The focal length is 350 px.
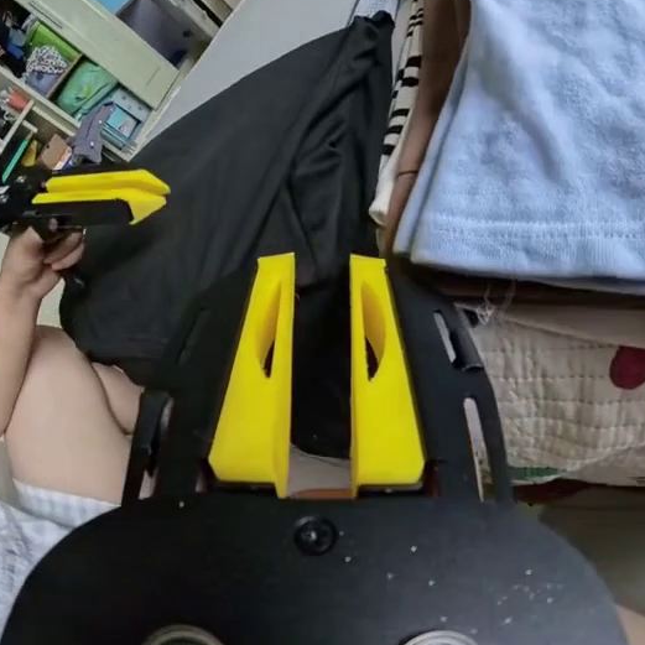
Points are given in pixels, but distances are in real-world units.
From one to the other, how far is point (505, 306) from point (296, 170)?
6.61 inches

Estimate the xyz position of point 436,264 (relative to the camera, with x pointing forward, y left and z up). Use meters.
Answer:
(0.145, -0.050, 0.024)

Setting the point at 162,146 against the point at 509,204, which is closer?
the point at 509,204

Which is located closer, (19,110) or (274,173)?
(274,173)

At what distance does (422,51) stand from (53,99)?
2522 mm

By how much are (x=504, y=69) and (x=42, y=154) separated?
2424mm

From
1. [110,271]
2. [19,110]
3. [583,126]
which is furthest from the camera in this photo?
[19,110]

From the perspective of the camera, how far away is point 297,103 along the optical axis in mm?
249

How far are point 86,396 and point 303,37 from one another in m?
0.567

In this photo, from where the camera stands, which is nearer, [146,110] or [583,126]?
[583,126]

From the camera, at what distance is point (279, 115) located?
10.22 inches

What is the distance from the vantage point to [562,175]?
0.112 m

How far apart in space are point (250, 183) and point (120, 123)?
8.100 feet

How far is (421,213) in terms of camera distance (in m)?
0.151

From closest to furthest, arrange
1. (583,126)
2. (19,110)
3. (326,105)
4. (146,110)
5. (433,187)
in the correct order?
1. (583,126)
2. (433,187)
3. (326,105)
4. (19,110)
5. (146,110)

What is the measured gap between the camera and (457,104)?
153mm

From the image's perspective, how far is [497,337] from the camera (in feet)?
0.542

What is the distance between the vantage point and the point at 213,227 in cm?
27.4

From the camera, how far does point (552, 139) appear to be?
112 millimetres

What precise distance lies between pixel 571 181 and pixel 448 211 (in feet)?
0.178

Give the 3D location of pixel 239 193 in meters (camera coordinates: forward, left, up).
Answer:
(0.263, 0.067, 0.103)

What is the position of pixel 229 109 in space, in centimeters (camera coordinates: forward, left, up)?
(30.7, 9.7, 21.7)

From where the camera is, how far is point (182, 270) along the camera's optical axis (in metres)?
0.290
